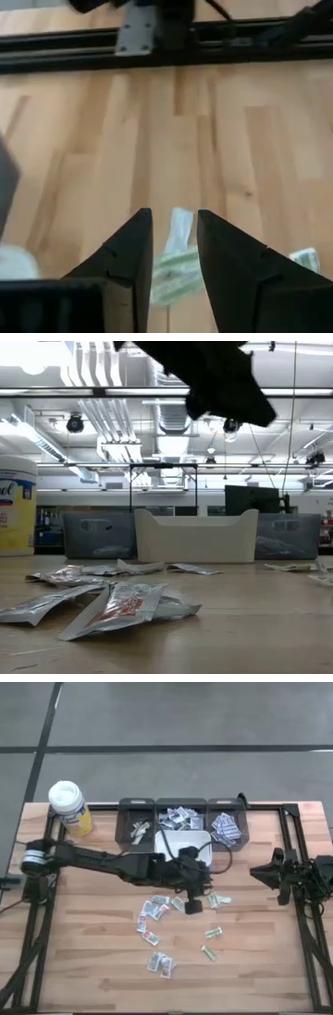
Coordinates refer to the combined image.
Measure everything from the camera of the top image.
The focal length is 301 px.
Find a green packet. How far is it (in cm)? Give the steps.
Position in the image: (175, 257)
Edges: (175, 301), (187, 210)
Apparent span = sqrt((187 - 175)^2 + (301 - 210)^2) = 92 px
True span: about 8.6 cm
Distance from the camera = focal length * true span / apparent span = 301 * 8.6 / 92 = 28.1 cm
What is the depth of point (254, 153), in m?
0.332
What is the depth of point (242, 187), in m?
0.311
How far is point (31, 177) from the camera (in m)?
0.346
